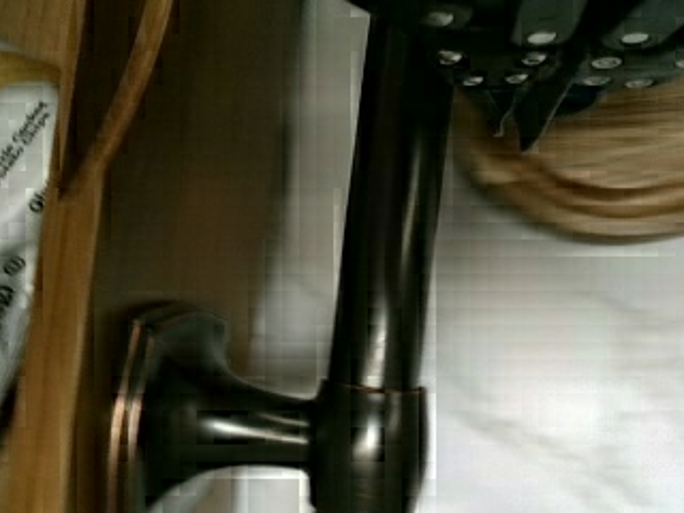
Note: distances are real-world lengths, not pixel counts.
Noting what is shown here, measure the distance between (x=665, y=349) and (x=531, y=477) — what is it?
62 millimetres

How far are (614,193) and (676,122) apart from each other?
2.8 centimetres

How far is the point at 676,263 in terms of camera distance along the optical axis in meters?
0.210

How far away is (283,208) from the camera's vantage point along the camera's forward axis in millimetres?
254

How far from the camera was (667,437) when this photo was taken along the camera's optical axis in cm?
20.9

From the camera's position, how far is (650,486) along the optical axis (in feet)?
0.686

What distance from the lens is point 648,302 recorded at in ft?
0.693

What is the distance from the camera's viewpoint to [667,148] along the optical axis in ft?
0.653

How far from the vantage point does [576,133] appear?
0.675ft

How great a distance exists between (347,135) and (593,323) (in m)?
0.112

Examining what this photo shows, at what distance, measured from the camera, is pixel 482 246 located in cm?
23.2

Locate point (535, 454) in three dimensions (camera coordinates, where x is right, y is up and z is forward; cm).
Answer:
(6.6, -6.7, 22.1)

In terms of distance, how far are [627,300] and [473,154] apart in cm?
7.0

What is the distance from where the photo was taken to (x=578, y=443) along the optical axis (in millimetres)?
217

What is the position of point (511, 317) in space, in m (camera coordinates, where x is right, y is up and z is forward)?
(0.060, -0.021, 0.229)

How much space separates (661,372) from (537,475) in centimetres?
5.3

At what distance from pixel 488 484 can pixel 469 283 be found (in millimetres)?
69

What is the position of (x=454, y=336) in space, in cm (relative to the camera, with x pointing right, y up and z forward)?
(4.0, -2.9, 23.4)

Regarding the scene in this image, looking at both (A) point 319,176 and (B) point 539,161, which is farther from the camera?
(A) point 319,176
